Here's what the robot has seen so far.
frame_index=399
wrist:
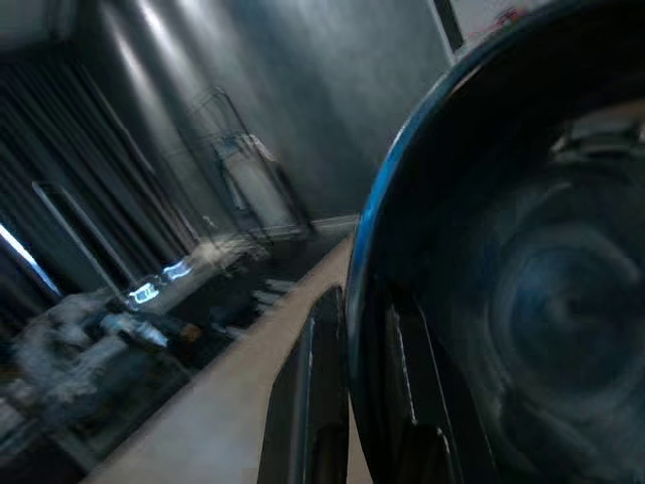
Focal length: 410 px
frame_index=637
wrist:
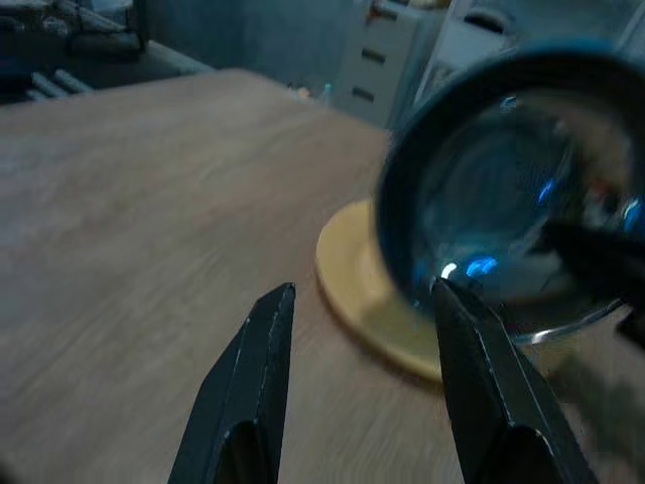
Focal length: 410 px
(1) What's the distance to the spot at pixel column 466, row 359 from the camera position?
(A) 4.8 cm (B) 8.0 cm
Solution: (B) 8.0 cm
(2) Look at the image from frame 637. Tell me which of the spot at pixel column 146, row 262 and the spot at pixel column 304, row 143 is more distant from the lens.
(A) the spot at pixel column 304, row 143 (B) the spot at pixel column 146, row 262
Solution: (A) the spot at pixel column 304, row 143
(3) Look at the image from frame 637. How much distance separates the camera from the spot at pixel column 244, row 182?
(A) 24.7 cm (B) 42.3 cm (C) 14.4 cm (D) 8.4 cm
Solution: (B) 42.3 cm
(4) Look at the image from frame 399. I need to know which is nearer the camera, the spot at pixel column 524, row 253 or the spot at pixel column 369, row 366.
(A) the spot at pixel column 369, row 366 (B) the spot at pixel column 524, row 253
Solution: (A) the spot at pixel column 369, row 366
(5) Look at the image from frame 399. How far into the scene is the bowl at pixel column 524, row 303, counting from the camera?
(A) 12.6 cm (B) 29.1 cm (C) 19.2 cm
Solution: (A) 12.6 cm
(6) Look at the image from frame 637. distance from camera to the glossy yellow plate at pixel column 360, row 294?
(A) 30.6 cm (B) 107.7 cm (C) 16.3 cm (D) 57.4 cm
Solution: (A) 30.6 cm
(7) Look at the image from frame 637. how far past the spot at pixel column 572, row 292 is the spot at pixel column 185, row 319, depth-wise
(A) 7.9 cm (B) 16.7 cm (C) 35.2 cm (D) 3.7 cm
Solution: (A) 7.9 cm
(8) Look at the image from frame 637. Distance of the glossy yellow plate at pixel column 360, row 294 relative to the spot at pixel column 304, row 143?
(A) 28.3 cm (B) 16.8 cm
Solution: (A) 28.3 cm
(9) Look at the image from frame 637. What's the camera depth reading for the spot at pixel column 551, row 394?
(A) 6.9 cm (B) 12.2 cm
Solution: (A) 6.9 cm
